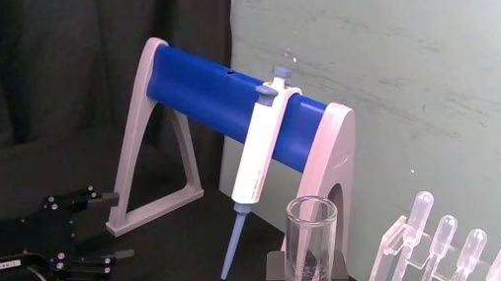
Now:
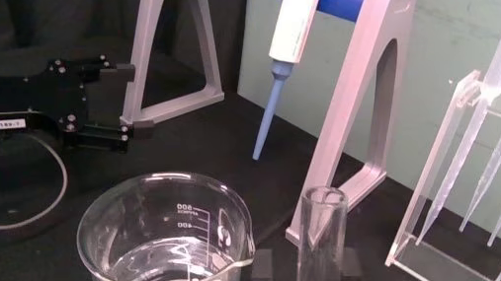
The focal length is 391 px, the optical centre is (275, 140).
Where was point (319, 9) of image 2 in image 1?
[274, 158]
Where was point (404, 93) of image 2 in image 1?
[373, 177]
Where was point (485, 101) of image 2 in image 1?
[408, 247]
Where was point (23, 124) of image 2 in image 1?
[18, 263]
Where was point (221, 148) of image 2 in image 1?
[199, 251]
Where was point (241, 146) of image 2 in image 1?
[216, 249]
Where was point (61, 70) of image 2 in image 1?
[54, 207]
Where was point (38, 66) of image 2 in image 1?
[32, 164]
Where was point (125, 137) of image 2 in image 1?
[107, 269]
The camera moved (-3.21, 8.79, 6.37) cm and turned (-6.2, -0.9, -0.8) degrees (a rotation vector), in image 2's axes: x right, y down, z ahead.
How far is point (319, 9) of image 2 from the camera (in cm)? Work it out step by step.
Same point in image 1: (274, 158)
Lens distortion: small
Corrected for the turn = (274, 158) rotated by (6.2, 0.9, 0.8) degrees = (280, 116)
Parallax in y = 116 − 9 = 107 px
Pixels from centre = 116 − 140 = -24 px
Depth = (focal length × move down − pixels from centre × move ahead) ÷ parallax = (391 × 8.79 − (-24) × 6.37) ÷ 107 = (3436.89 − (-152.88)) ÷ 107 = 3589.77 ÷ 107 = 33.5 cm
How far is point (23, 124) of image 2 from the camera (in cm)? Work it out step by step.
Same point in image 1: (18, 263)
Lens distortion: small
Corrected for the turn = (18, 263) rotated by (6.2, 0.9, 0.8) degrees = (32, 214)
Parallax in y = 214 − 124 = 90 px
Pixels from centre = 214 − 140 = 74 px
Depth = (focal length × move down − pixels from centre × move ahead) ÷ parallax = (391 × 8.79 − 74 × 6.37) ÷ 90 = (3436.89 − 471.38) ÷ 90 = 2965.51 ÷ 90 = 33.0 cm
